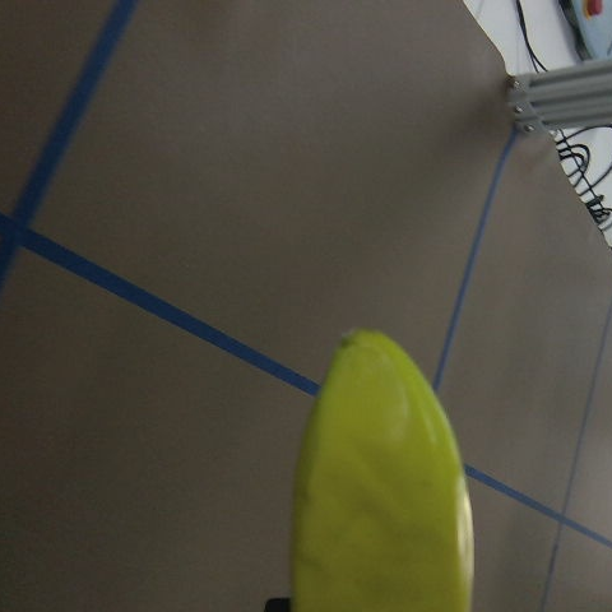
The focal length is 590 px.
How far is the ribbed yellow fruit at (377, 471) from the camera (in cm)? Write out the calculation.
Physical size: about 3.4 cm
Endpoints: (297, 471), (463, 471)
Size in pixels = 463 - 297 = 166 px
Depth = focal length * physical size / size in pixels = 590 * 3.4 / 166 = 12.1 cm
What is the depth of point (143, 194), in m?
0.35
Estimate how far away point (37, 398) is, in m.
0.32
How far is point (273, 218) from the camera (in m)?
0.42
